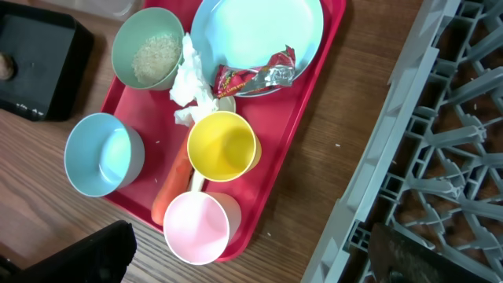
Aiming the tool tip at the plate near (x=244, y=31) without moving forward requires one centimetre left and six centimetres up.
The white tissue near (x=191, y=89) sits twenty-five centimetres from the gripper's fingertips.
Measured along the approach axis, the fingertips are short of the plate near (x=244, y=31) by thirty-three centimetres.
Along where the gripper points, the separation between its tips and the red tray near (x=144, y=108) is thirty-one centimetres.
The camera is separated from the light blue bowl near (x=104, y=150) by forty-one centimetres.
